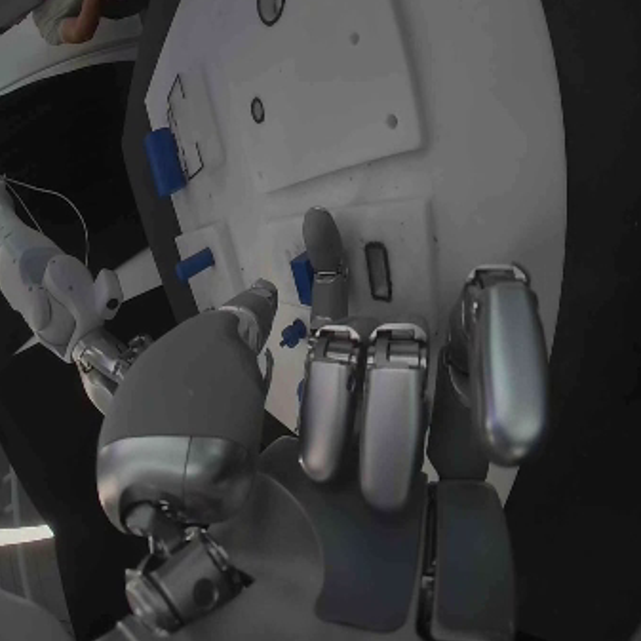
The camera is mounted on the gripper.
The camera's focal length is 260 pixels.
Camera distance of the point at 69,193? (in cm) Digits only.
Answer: 95.2
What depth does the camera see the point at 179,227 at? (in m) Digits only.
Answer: 0.323
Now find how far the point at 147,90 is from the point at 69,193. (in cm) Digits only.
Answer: 145.0
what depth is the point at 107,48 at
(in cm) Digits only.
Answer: 84.0
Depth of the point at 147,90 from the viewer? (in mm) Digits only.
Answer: 239
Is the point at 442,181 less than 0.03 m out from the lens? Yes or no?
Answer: No.
